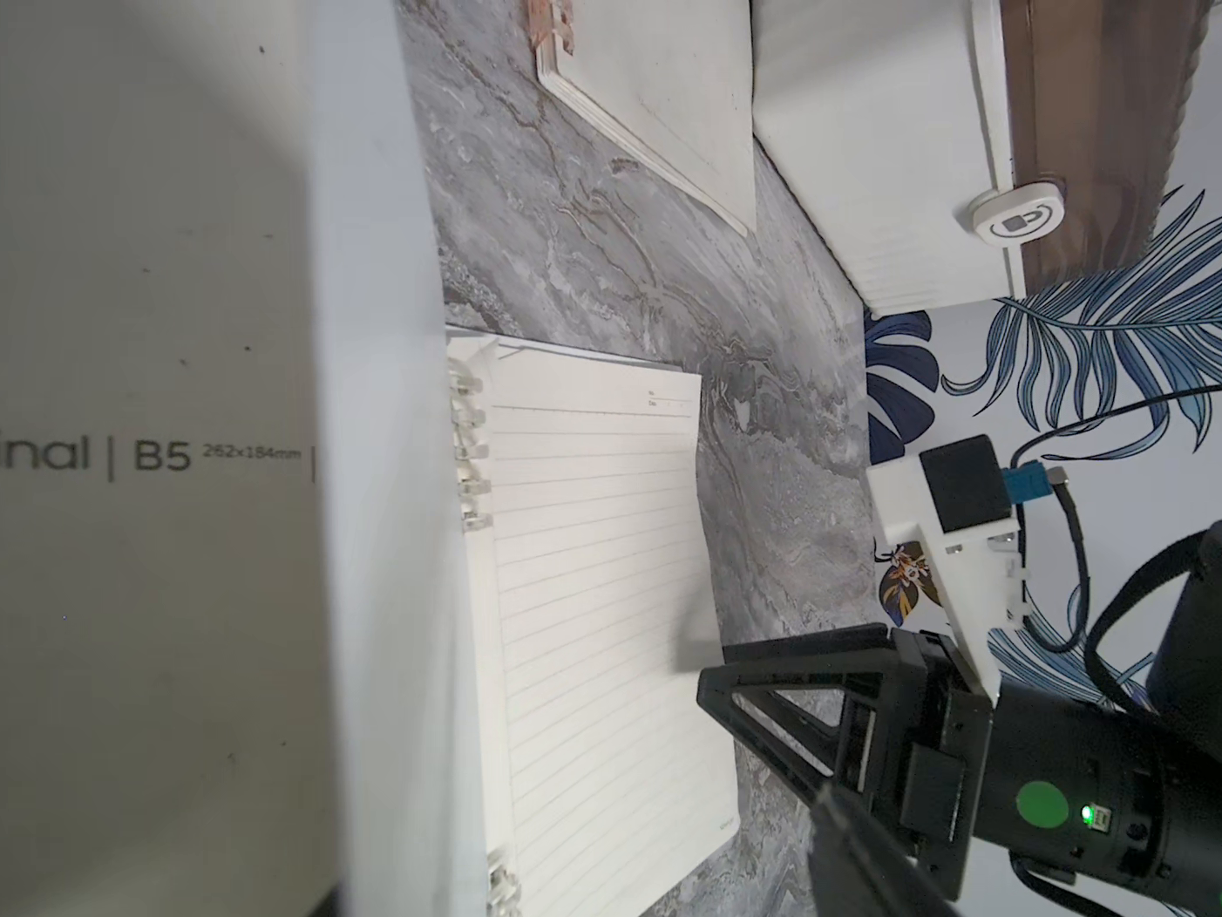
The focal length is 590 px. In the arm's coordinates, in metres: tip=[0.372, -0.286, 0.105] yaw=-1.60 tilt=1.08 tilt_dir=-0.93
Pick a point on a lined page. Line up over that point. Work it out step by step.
Lined page: pixel (623, 764)
Spot straight below the gripper: (344, 738)
Offset right in the picture ≈ 0.118 m
Offset up in the picture ≈ -0.036 m
Picture right, in the arm's axes = (cos(yaw), sin(yaw)) = (cos(-1.60), sin(-1.60)) = (-0.029, -1.000)
Picture up, in the arm's axes = (-sin(yaw), cos(yaw)) = (1.000, -0.029)
Move = offset right × picture right + offset up × picture up = 0.118 × (-0.029, -1.000) + (-0.036) × (1.000, -0.029) = (-0.039, -0.117) m
New position = tip + move = (0.372, -0.286) + (-0.039, -0.117) = (0.333, -0.403) m
Length of the move = √((-0.039)² + (-0.117)²) = 0.123 m
Already lined up (within 0.02 m)? 0.123 ≥ 0.02, so no
